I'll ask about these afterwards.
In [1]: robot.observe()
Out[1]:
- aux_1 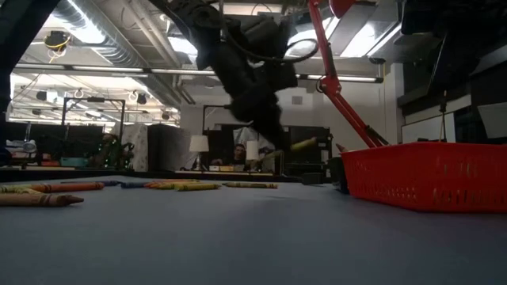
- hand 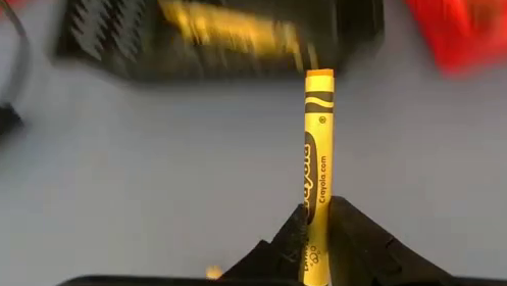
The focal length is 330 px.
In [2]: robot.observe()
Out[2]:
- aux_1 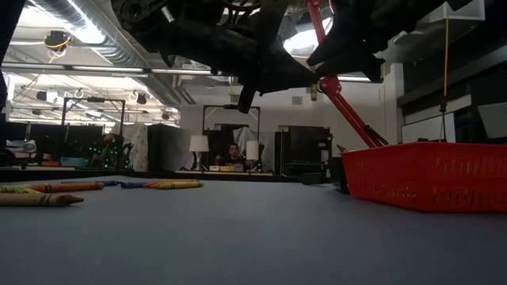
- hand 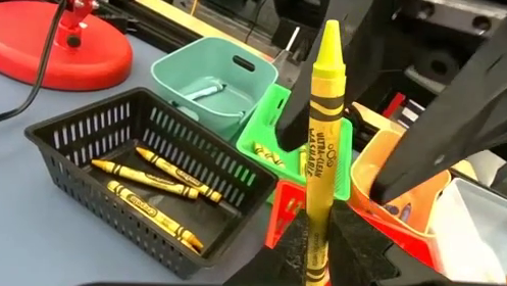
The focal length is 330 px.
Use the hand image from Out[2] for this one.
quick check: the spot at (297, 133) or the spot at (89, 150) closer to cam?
spot at (297, 133)
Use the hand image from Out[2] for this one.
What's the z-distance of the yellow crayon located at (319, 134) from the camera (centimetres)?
8.7
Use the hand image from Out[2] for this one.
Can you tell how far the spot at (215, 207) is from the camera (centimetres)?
29.9
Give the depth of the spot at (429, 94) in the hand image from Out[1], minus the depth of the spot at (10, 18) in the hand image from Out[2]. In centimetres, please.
-18.9
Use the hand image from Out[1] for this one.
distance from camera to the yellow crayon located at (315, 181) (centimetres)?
9.6
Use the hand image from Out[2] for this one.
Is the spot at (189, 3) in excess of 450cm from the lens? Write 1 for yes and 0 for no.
0
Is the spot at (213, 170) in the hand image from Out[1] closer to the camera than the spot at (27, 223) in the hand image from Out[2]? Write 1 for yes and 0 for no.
1
